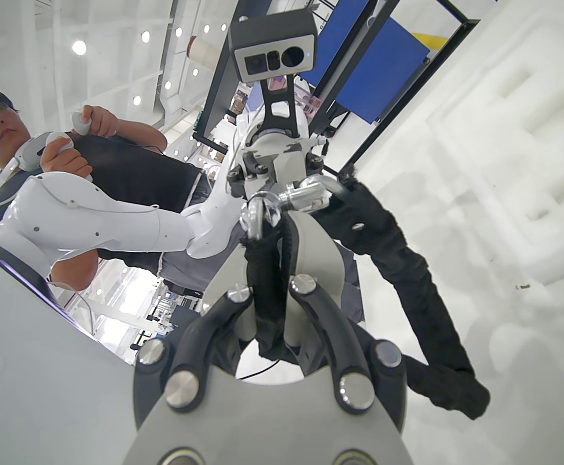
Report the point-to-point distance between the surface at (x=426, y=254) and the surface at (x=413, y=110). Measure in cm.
37.0cm.
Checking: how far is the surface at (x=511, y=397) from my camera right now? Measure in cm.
18.7cm.
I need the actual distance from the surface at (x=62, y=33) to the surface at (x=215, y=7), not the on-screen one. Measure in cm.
336.4cm.
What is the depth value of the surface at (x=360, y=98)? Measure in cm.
173.9cm.
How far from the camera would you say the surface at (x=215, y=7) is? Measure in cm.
481.4cm.
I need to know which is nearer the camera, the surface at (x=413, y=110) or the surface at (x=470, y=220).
The surface at (x=470, y=220).
